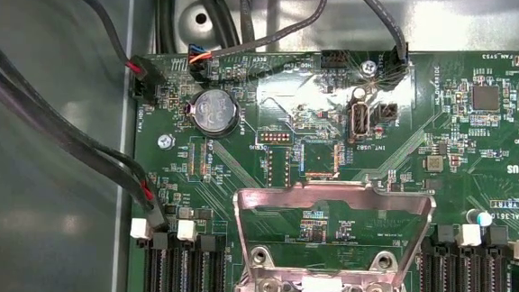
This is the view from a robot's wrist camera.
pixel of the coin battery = x=216, y=111
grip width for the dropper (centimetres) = dropper not visible
